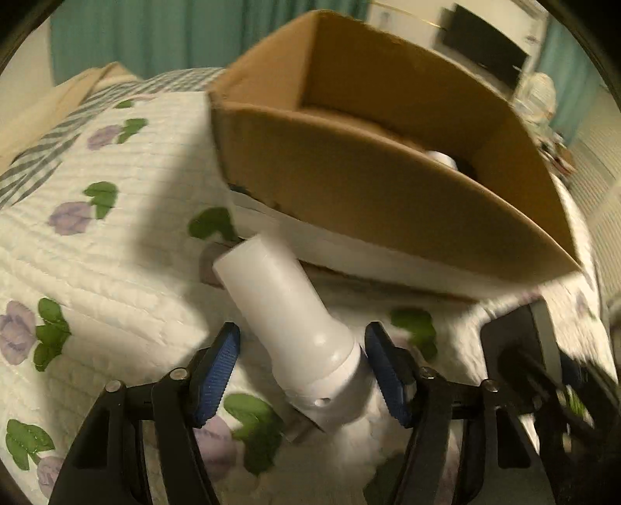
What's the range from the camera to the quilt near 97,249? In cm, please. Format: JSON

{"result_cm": 10.8}

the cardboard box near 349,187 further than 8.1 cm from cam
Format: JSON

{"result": false}

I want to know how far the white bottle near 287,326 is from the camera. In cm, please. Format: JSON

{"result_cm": 8.7}

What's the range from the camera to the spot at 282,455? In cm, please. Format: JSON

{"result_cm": 9.0}

